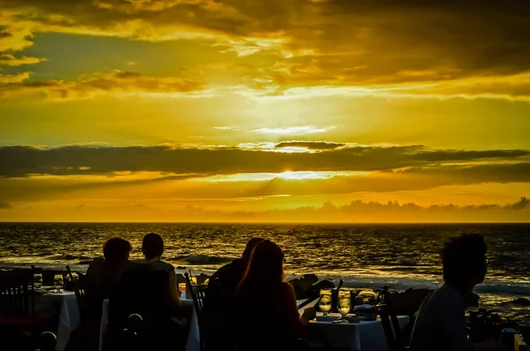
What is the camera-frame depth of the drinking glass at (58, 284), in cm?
997.7
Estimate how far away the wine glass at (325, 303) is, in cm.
670.7
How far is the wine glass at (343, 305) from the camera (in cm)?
658.6
